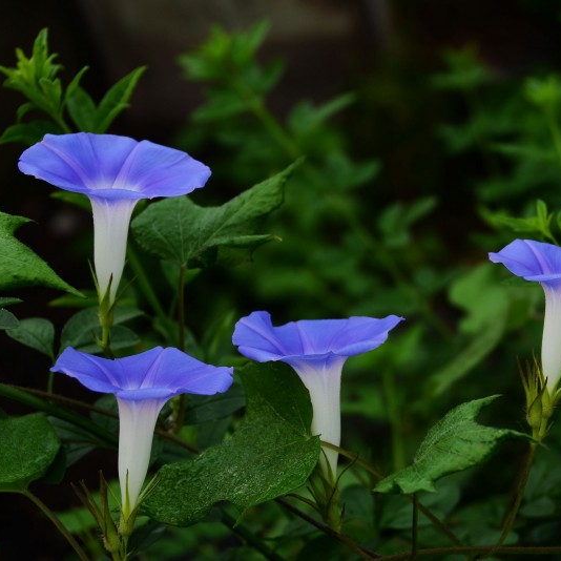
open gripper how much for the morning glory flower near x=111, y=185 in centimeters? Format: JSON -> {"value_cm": 5.2}
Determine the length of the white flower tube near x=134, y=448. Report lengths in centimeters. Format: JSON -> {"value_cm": 3.5}
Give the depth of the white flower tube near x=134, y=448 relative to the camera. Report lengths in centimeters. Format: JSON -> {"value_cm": 45.3}
